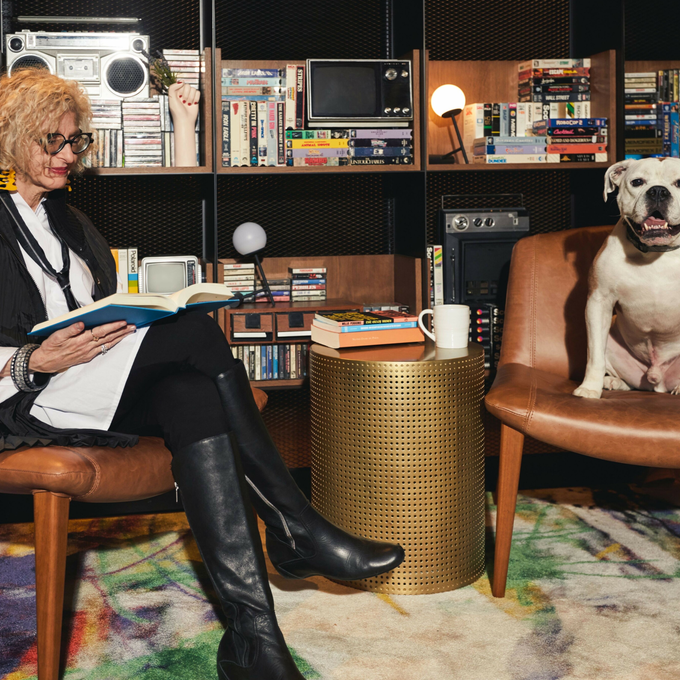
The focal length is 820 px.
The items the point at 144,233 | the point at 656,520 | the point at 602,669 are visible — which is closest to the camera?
the point at 602,669

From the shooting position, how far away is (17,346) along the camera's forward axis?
1.74 m

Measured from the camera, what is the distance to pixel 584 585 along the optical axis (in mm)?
2018

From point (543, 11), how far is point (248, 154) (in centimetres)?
132

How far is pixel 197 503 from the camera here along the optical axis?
1513 millimetres

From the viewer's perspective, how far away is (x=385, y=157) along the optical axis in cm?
274

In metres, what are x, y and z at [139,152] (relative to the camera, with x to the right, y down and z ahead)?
(-0.66, -0.61, 2.68)

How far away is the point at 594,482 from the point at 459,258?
36.1 inches

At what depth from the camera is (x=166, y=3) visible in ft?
9.63

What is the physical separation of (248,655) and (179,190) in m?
1.92

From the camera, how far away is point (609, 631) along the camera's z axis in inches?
70.0

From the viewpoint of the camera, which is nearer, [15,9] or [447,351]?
[447,351]

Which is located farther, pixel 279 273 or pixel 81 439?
pixel 279 273

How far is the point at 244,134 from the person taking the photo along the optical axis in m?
2.71

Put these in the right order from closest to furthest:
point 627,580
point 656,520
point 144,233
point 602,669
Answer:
point 602,669 < point 627,580 < point 656,520 < point 144,233

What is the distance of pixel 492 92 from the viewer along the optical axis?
10.3ft

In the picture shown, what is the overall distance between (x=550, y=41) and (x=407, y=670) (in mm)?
2464

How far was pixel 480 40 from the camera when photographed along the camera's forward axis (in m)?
3.12

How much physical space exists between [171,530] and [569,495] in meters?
1.31

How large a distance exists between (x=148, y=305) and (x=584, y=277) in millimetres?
1350

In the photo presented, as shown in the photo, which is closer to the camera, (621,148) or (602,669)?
(602,669)

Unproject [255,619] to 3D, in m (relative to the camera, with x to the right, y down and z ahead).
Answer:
(-0.16, 0.51, 1.50)

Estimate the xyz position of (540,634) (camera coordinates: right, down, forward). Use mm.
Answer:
(434, 639, 1767)
